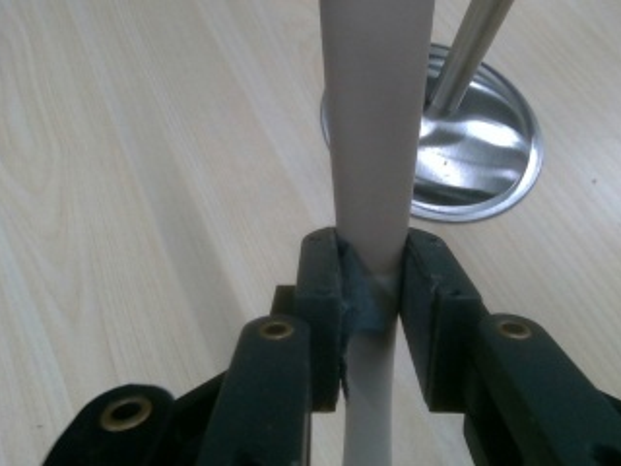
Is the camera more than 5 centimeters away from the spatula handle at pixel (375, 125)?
Yes

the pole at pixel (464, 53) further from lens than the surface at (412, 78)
Yes

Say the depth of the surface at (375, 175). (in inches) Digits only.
3.1

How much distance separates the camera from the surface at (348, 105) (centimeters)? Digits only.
6.8

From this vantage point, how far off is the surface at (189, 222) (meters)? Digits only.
0.232

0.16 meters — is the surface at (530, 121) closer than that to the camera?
No

